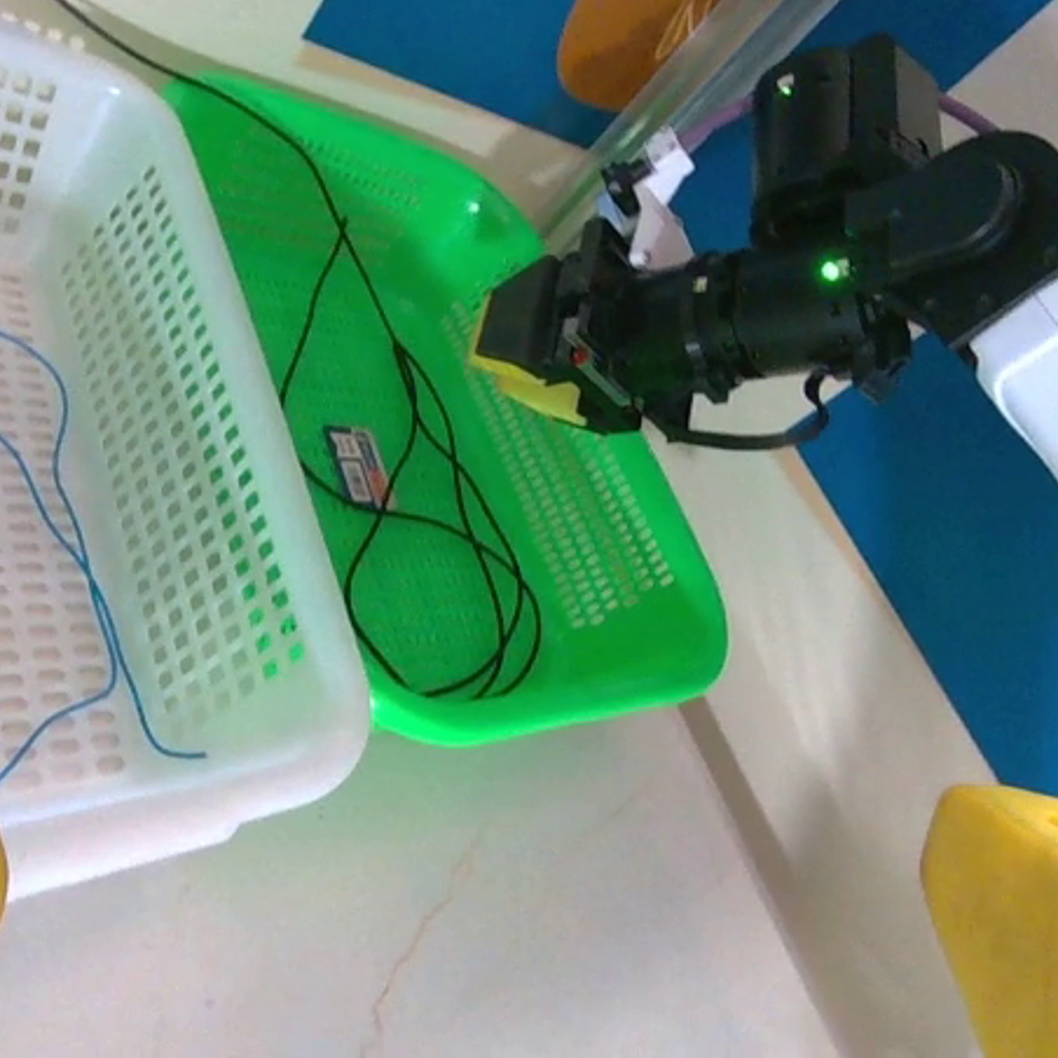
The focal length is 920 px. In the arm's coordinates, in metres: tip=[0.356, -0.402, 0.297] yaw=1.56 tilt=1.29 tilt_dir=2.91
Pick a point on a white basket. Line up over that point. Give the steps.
White basket: at (139, 333)
Spot straight below the gripper: left of the picture
Error right in the picture: about -0.022 m (measured parallel to the ground, though from here the point appears right of the landing spot)
Error up in the picture: about 0.294 m
Picture right, in the arm's axes = (cos(yaw), sin(yaw)) = (cos(1.56), sin(1.56)) = (0.011, 1.000)
Picture up, in the arm's axes = (-sin(yaw), cos(yaw)) = (-1.000, 0.011)
Move = error right * picture right + error up * picture up = -0.022 * (0.011, 1.000) + 0.294 * (-1.000, 0.011) = (-0.294, -0.019) m
Target = tip + move = (0.356, -0.402) + (-0.294, -0.019) = (0.062, -0.421) m
Distance to move = sqrt((-0.294)^2 + (-0.019)^2) = 0.295 m
Lined up already (within 0.02 m)? 0.295 >= 0.02, so no
